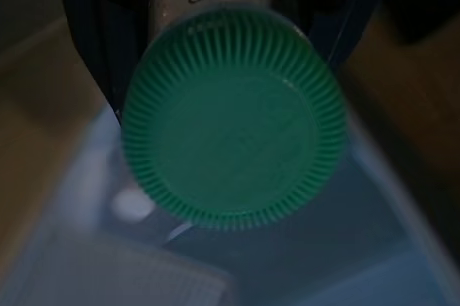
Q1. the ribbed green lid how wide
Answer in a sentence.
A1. The ribbed green lid measures 3.5 centimetres across.

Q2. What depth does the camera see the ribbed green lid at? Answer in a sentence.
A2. The ribbed green lid appears at a camera distance of 6.5 centimetres.

